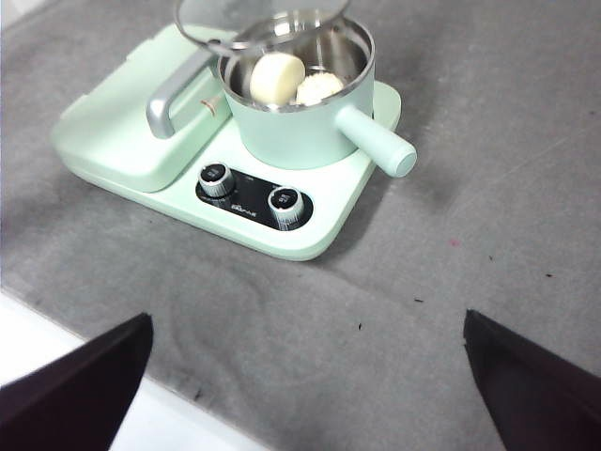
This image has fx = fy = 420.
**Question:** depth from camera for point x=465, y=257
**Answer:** 42.6cm

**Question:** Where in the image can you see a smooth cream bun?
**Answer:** x=276, y=77

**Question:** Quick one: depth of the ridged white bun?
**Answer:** 42.9cm

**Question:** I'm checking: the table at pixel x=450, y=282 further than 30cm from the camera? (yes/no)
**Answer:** yes

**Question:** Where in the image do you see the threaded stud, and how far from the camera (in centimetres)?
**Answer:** I can't spot any threaded stud.

